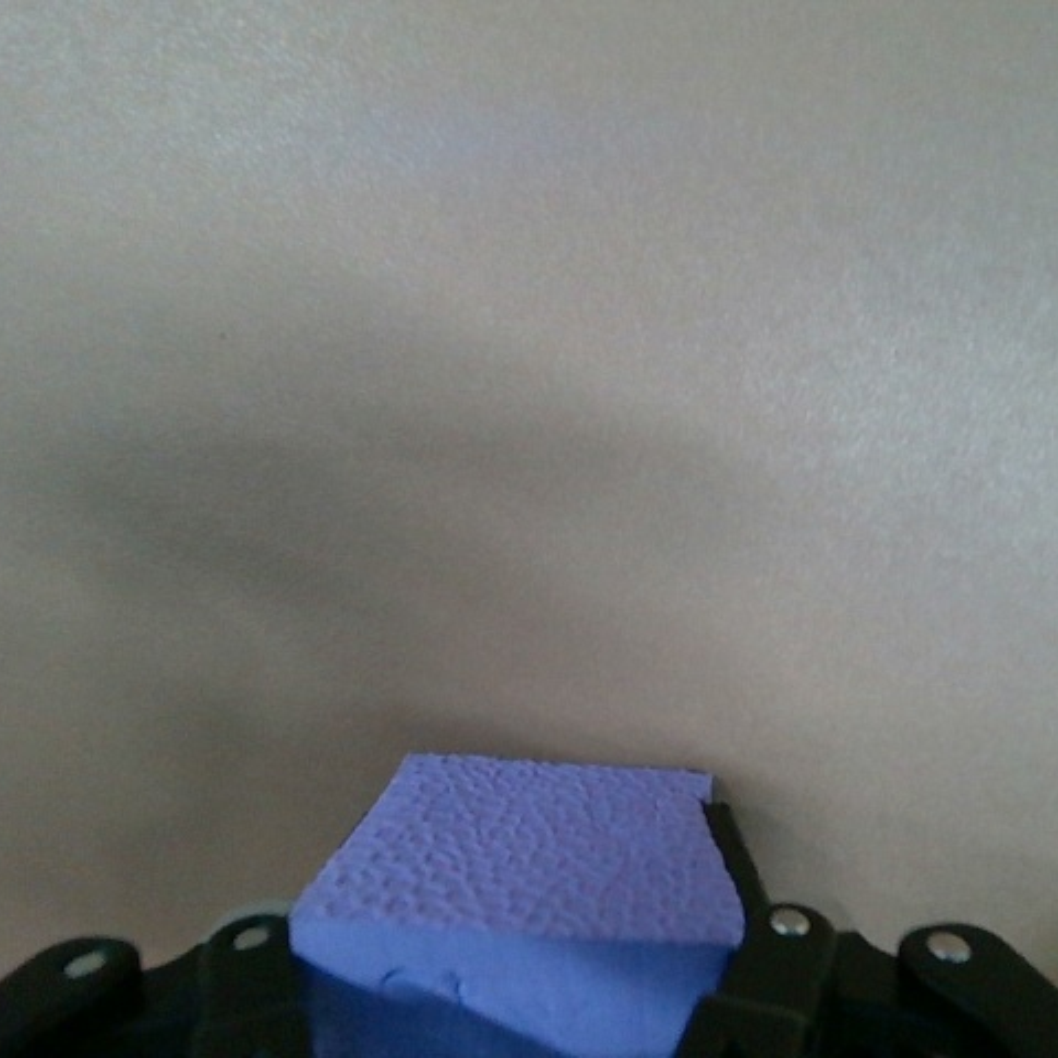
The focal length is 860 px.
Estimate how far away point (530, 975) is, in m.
0.104
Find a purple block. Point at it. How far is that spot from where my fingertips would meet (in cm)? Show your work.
Where the fingertips would meet: pixel (548, 843), depth: about 16.4 cm
Purple block: pixel (558, 902), depth: about 11.0 cm
Forward = object depth - fingertip depth = 11.0 - 16.4 = -5.4 cm
Right of the fingertips: about 0.5 cm
Down from the fingertips: about -1.2 cm
Distance = sqrt(forward^2 + right^2 + down^2) = sqrt((-5.4)^2 + 0.5^2 + (-1.2)^2) = 5.6 cm
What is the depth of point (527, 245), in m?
0.148
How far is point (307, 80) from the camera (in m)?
0.147
